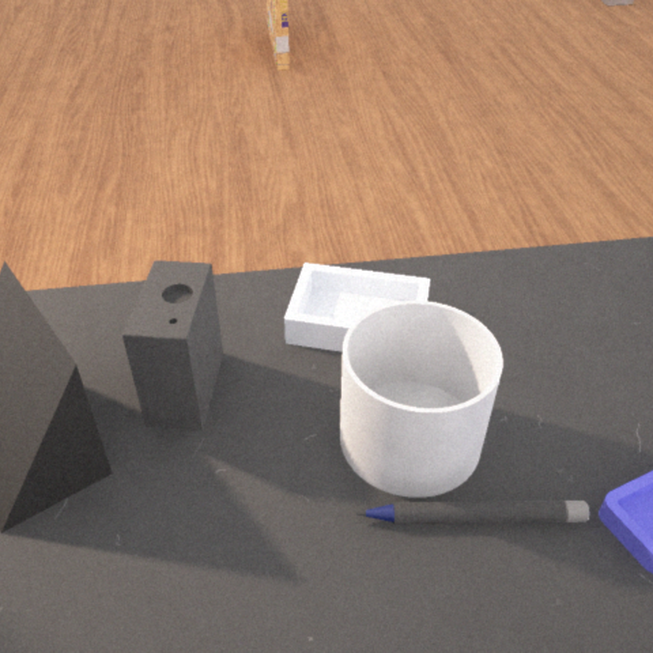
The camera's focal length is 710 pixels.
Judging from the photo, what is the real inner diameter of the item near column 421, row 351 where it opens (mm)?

82mm

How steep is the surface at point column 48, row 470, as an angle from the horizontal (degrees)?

90°

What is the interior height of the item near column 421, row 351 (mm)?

67mm

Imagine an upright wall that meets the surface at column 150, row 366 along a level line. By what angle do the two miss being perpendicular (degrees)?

90°

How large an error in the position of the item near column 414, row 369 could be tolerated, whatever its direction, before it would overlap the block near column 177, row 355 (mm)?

86mm

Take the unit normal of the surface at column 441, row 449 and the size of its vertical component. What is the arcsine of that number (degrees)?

0°

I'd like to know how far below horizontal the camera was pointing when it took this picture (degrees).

42°

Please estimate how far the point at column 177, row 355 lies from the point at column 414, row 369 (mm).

152mm

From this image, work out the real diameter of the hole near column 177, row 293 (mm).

18mm

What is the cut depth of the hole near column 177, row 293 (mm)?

6mm

